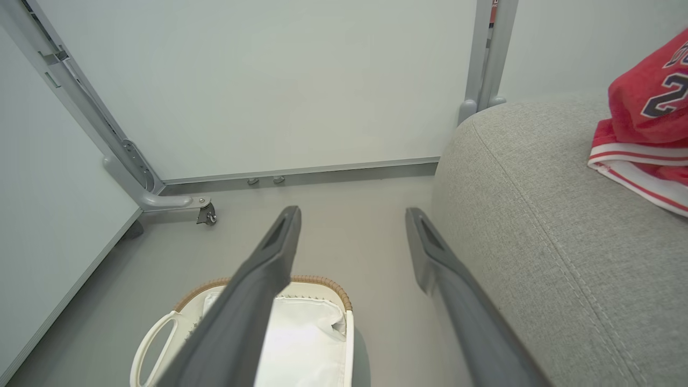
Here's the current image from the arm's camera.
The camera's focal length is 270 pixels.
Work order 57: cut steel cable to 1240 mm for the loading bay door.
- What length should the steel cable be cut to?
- 1240 mm
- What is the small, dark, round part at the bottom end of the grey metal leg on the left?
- A caster wheel
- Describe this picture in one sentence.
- A gripper's two grey jaws point down over a grey floor with a white-lined basket, beside a grey upholstered seat with a red garment on it and white panels on wheeled frames.
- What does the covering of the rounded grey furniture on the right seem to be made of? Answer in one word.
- Fabric
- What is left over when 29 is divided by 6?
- 5
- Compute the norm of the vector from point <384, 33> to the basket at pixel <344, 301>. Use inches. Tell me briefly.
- Around 21.2 in, point to point.
